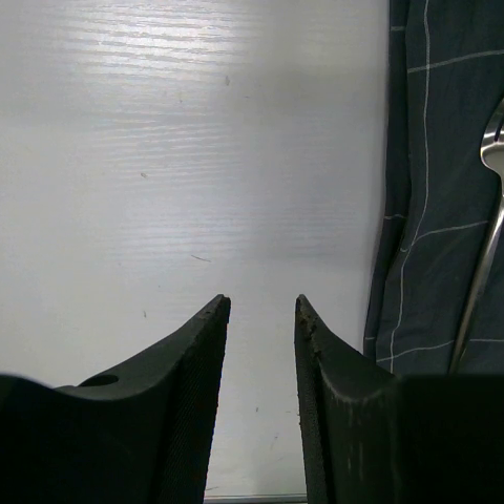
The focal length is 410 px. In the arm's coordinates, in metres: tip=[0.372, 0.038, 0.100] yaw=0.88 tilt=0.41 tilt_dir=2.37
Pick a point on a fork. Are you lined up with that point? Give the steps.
Fork: at (501, 200)
Where the gripper would land: (260, 214)
Gap right in the picture ≈ 0.128 m
Gap up in the picture ≈ 0.010 m
Picture right, in the arm's axes = (cos(yaw), sin(yaw)) = (cos(0.88), sin(0.88)) = (0.637, 0.771)
Picture up, in the arm's axes = (-sin(yaw), cos(yaw)) = (-0.771, 0.637)
Move = gap right * picture right + gap up * picture up = 0.128 * (0.637, 0.771) + 0.010 * (-0.771, 0.637) = (0.074, 0.105) m
Goal = tip + move = (0.372, 0.038) + (0.074, 0.105) = (0.446, 0.143) m
Distance to move = sqrt(0.074^2 + 0.105^2) = 0.128 m
Lined up (within 0.02 m)? 0.128 >= 0.02, so no
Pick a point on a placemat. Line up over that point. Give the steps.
Placemat: at (444, 126)
Where the gripper would land: (260, 214)
Gap right in the picture ≈ 0.088 m
Gap up in the picture ≈ 0.048 m
Picture right, in the arm's axes = (cos(yaw), sin(yaw)) = (cos(0.88), sin(0.88)) = (0.637, 0.771)
Picture up, in the arm's axes = (-sin(yaw), cos(yaw)) = (-0.771, 0.637)
Move = gap right * picture right + gap up * picture up = 0.088 * (0.637, 0.771) + 0.048 * (-0.771, 0.637) = (0.019, 0.098) m
Goal = tip + move = (0.372, 0.038) + (0.019, 0.098) = (0.391, 0.136) m
Distance to move = sqrt(0.019^2 + 0.098^2) = 0.100 m
Already lined up (within 0.02 m)? 0.100 >= 0.02, so no
